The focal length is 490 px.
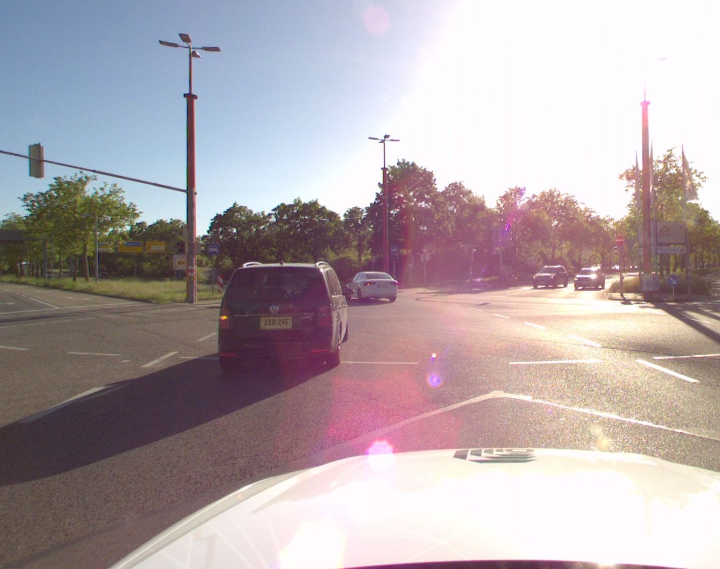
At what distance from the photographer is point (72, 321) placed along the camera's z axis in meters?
17.7

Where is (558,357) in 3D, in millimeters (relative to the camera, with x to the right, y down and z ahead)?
(3102, 1147, 7264)

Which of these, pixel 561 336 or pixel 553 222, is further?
pixel 553 222

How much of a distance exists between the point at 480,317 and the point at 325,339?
25.4ft

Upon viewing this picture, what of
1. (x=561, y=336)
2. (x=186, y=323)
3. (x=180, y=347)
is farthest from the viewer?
(x=186, y=323)

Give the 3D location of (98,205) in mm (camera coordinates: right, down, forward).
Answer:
(-24063, -7737, 55822)

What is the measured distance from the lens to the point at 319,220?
7278cm

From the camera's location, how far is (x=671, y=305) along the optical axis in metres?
16.4

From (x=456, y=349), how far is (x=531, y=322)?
4.36 m

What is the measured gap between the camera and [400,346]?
30.6 ft

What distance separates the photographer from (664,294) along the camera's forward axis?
23417 millimetres

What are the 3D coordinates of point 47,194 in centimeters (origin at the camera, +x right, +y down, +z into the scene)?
(-2808, -858, 5536)

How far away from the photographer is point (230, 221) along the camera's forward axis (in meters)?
82.8

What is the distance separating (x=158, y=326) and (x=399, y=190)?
45.5 m

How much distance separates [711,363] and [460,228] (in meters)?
64.6

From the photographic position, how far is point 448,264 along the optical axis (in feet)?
203

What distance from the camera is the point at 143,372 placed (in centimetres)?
848

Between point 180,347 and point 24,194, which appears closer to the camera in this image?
point 180,347

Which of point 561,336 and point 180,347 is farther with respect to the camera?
point 180,347

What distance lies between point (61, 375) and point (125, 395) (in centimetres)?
215

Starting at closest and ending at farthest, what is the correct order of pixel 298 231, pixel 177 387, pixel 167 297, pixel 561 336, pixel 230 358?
pixel 230 358, pixel 177 387, pixel 561 336, pixel 167 297, pixel 298 231

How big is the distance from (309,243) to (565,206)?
121 ft

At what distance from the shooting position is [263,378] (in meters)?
7.26
